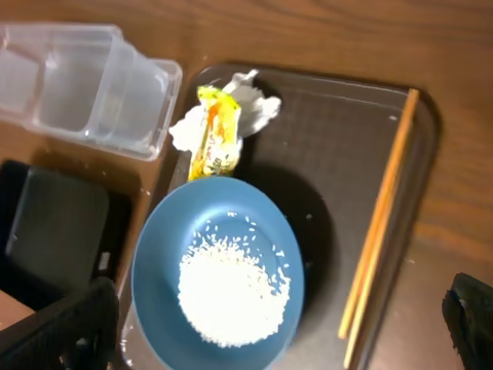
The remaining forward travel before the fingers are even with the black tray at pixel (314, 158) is 26.2 cm.
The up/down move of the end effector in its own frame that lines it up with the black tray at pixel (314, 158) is 5.2 cm down.
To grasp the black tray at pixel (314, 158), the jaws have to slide right.
